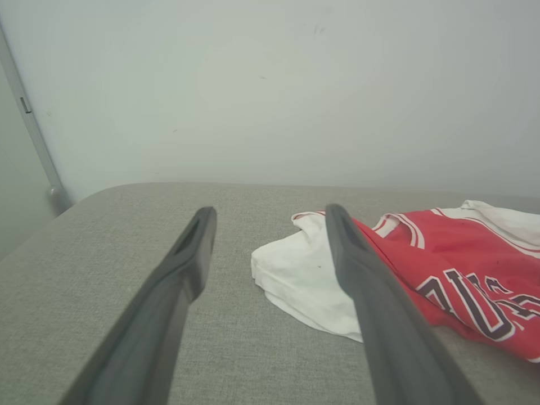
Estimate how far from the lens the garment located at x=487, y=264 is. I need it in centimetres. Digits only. 26.8
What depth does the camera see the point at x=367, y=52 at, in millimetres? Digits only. 520
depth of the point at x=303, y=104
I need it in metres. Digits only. 0.580
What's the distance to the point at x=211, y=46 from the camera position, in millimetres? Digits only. 544
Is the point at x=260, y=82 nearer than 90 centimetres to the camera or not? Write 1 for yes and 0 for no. 1
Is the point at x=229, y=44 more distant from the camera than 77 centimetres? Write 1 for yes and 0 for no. 0
